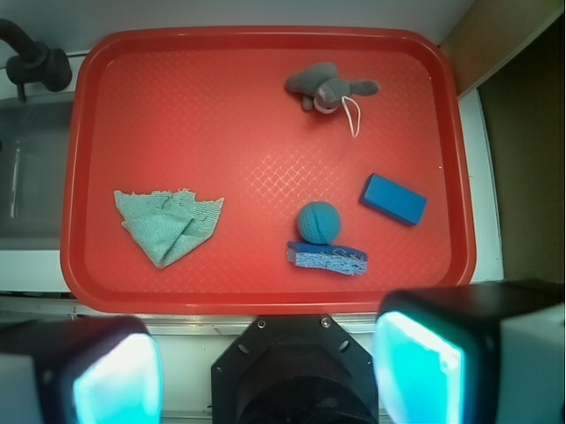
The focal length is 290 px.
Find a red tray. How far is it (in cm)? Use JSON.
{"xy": [87, 132], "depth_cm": 30.6}
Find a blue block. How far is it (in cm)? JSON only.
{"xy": [393, 198], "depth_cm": 28.9}
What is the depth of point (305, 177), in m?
0.305
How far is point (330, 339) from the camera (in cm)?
26.7
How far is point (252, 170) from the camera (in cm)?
30.6
